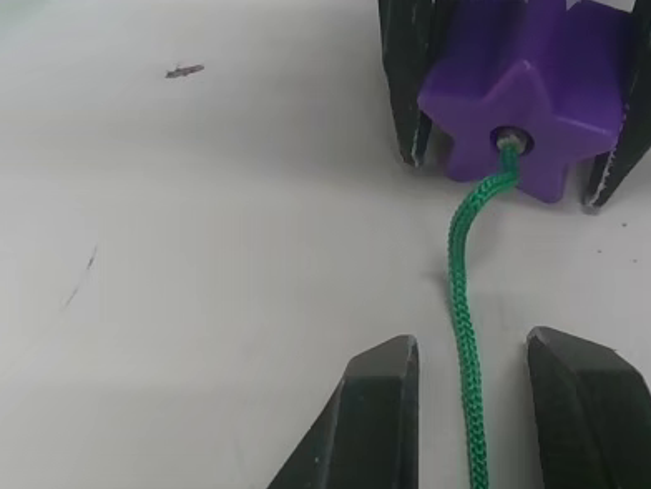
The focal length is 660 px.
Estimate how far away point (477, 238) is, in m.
0.11
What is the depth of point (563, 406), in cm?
8.0
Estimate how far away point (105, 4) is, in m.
0.14
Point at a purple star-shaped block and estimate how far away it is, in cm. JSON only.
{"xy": [533, 62], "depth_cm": 9.5}
